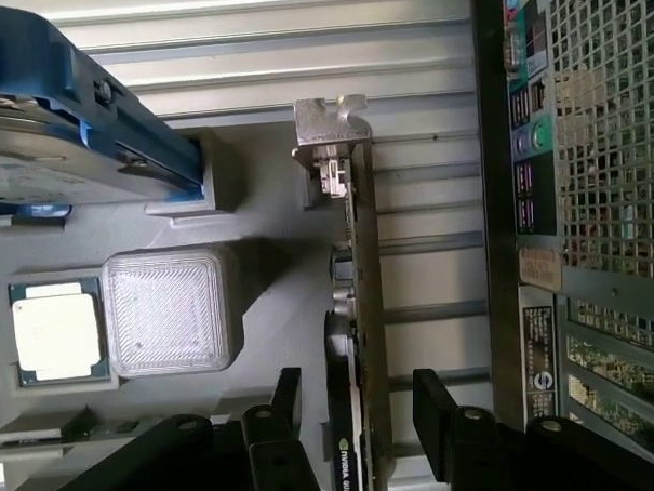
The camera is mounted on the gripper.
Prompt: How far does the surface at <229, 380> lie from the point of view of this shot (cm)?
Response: The camera is 23.4 cm from the surface at <229, 380>.

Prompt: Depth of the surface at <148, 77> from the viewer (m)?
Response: Somewhere near 0.236 m.

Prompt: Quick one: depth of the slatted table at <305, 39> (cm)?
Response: About 23.6 cm from the camera.

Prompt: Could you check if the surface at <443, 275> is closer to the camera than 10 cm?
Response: no

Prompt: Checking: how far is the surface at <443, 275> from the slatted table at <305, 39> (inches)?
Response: 6.0 in

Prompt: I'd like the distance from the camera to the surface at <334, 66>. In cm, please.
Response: Around 23.7 cm.

